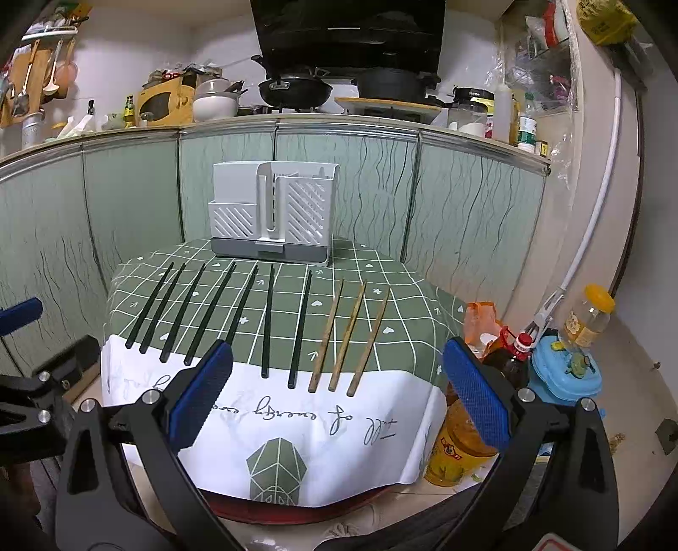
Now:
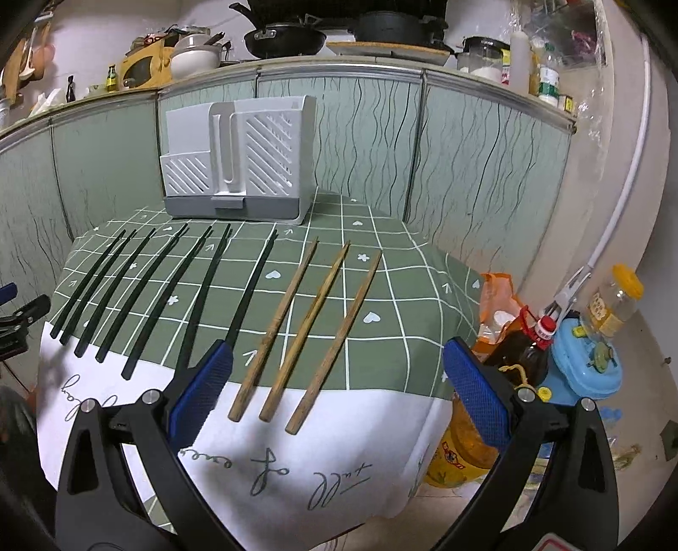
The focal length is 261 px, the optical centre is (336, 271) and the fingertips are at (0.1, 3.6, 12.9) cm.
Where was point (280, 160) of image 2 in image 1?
[314, 216]
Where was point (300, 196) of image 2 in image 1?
[328, 245]
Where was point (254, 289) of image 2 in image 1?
[305, 313]
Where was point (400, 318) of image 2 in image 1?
[407, 330]
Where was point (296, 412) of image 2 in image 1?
[351, 383]
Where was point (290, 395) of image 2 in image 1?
[344, 376]
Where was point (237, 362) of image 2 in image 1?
[304, 359]
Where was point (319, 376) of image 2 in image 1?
[361, 364]
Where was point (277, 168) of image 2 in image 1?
[311, 222]
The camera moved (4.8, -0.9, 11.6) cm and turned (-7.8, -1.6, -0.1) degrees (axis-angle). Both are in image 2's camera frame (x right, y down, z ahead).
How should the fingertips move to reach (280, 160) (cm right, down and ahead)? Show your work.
Same point in image 1: (314, 216)
Lens distortion: too large to triangulate
Depth by eye ≈ 31.4 cm
Right of the camera ≈ -7.3 cm
Down from the camera ≈ -14.5 cm
From the fingertips = (right, down, depth) - fingertips = (-7.3, -14.5, 31.4) - (0.1, 3.6, 12.9) = (-7.4, -18.1, 18.5) cm
Is that point where the fingertips would close? no
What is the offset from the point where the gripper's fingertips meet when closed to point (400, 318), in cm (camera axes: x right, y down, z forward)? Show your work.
Same point in image 1: (407, 330)
Lens distortion: too large to triangulate
Depth by eye ≈ 22.8 cm
Right of the camera ≈ 5.8 cm
Down from the camera ≈ 4.3 cm
From the fingertips = (right, down, depth) - fingertips = (5.8, 4.3, 22.8) - (0.1, 3.6, 12.9) = (5.7, 0.7, 9.9) cm
Is that point where the fingertips would close? no
